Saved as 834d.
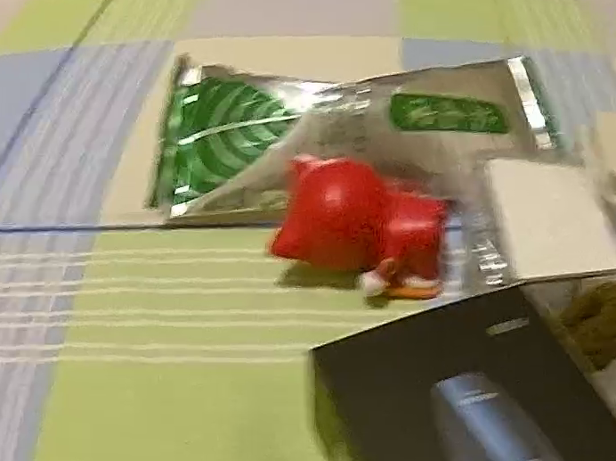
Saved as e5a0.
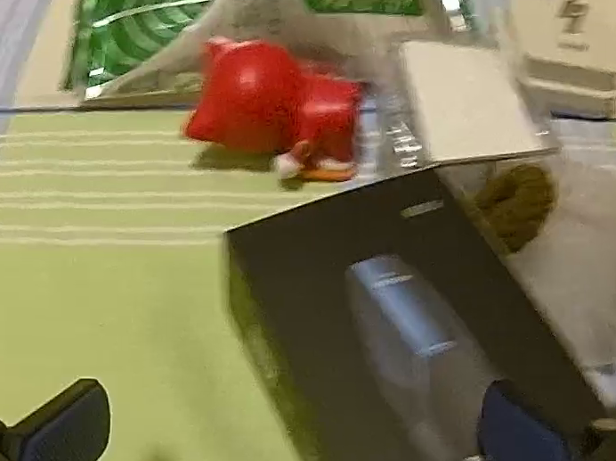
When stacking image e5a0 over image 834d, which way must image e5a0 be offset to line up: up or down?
down
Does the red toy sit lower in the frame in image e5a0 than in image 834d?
no
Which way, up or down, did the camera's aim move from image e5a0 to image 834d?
up
